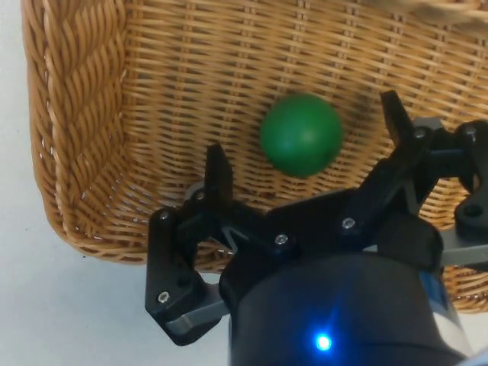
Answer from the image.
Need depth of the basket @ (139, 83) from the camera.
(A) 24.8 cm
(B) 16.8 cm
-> A
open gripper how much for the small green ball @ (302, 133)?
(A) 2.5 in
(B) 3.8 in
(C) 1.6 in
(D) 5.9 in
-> C
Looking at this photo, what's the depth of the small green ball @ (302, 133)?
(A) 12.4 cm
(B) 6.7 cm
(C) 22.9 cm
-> C
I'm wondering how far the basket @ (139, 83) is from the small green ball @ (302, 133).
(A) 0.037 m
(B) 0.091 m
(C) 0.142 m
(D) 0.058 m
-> B
